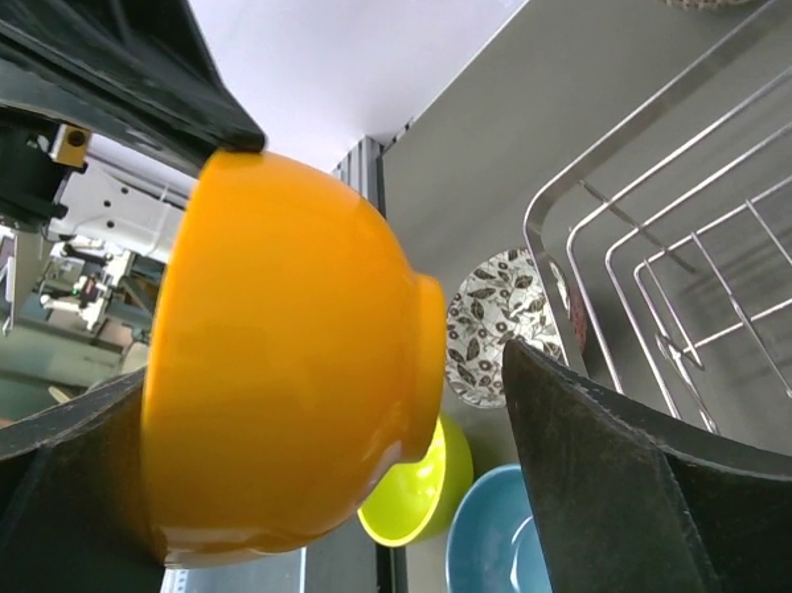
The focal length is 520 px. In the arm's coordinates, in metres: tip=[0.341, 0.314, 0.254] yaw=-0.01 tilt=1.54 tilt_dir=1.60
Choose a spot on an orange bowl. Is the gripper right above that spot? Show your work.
Orange bowl: at (277, 408)
Spot straight below the gripper: (717, 490)
Offset right in the picture ≈ 0.022 m (as if seen from straight overhead; perspective puts the point's pixel left of the landing spot)
Offset up in the picture ≈ -0.035 m (as if seen from straight overhead; perspective puts the point's pixel above the landing spot)
Picture right, in the arm's axes = (cos(yaw), sin(yaw)) = (cos(-0.01), sin(-0.01)) = (1.000, -0.010)
Picture up, in the arm's axes = (-sin(yaw), cos(yaw)) = (0.010, 1.000)
Move = offset right · picture right + offset up · picture up = 0.022 · (1.000, -0.010) + (-0.035) · (0.010, 1.000) = (0.022, -0.035) m
Goal = tip + move = (0.341, 0.314) + (0.022, -0.035) = (0.363, 0.279) m
Length of the move = √(0.022² + (-0.035)²) = 0.041 m
Lined up (within 0.02 m)? 0.041 ≥ 0.02, so no
